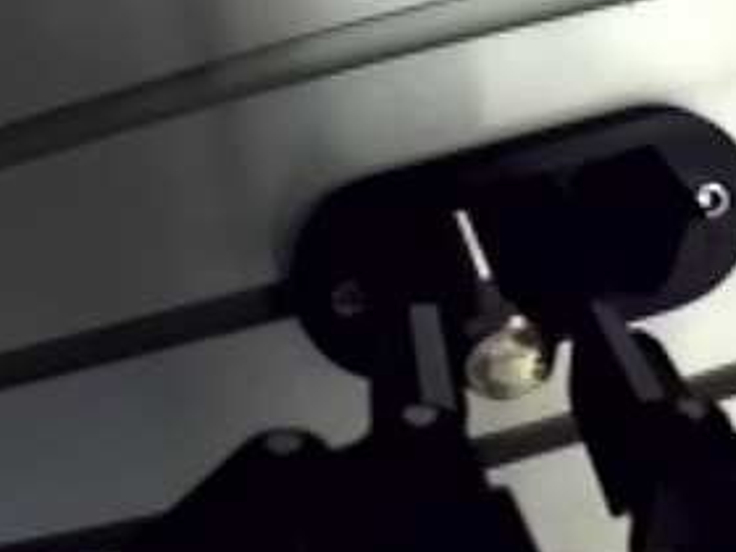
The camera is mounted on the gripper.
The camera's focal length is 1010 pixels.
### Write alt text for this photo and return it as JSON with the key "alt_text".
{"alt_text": "Dim close-up of black gripper fingers in front of a black oval fixture on a pale grooved surface"}

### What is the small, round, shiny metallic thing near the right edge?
Probably a screw head

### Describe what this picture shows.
Black gripper fingers reach toward a black, rounded-end fixture on a pale surface with dark grooves, with a small, shiny, yellowish rounded object between the fingers.

### How far into the scene is the black oval holder @ 663,214, counting from the camera? Give it in cm. No need to be exact. Spell it out.
twenty-one centimetres

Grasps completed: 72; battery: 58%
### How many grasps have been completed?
72 grasps

